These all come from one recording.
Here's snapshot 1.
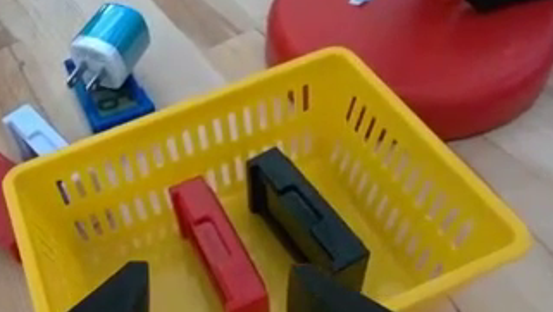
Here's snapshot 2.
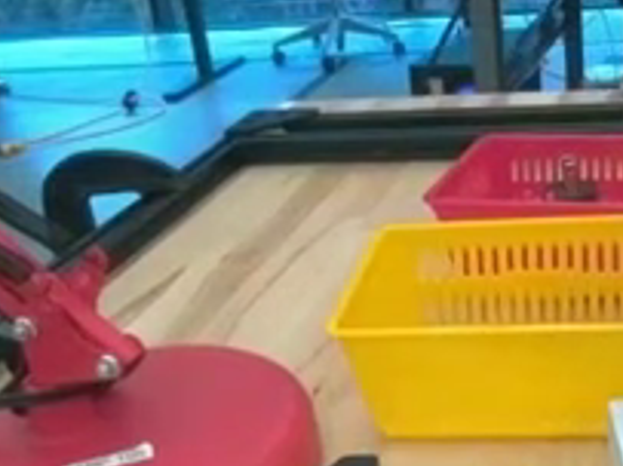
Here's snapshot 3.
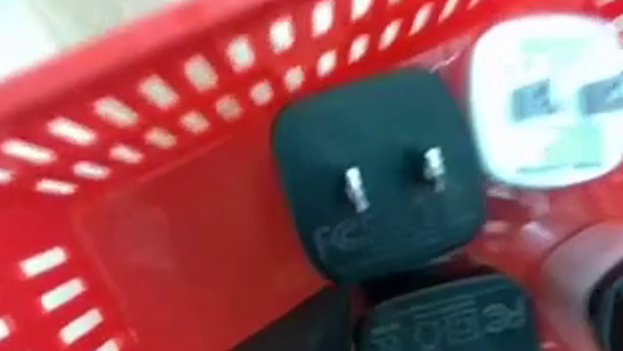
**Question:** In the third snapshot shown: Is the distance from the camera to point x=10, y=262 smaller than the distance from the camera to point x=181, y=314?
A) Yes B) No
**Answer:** A

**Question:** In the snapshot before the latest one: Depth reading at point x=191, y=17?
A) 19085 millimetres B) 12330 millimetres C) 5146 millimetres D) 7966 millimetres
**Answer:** C

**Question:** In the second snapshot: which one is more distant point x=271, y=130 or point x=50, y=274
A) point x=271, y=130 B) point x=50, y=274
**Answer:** A

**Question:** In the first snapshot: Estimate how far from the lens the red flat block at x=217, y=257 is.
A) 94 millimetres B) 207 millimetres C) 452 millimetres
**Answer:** B

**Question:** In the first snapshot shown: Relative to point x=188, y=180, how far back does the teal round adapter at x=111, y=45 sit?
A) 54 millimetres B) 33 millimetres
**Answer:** A

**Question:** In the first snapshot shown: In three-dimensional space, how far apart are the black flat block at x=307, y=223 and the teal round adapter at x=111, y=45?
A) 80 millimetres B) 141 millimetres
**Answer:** B

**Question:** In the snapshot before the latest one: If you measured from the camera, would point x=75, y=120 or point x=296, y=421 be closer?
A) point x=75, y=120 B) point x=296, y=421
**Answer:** B

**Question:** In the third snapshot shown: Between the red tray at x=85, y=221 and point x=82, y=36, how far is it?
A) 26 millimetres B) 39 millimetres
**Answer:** B

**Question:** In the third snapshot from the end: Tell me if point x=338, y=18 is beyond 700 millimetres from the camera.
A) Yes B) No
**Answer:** B

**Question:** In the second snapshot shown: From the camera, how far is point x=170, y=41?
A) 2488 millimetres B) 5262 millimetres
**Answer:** B

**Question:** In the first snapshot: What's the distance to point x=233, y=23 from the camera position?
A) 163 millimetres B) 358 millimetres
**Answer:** B

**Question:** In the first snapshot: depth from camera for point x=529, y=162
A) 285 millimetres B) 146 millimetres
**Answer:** A

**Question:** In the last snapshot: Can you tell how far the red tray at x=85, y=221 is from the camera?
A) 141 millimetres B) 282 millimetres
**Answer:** A

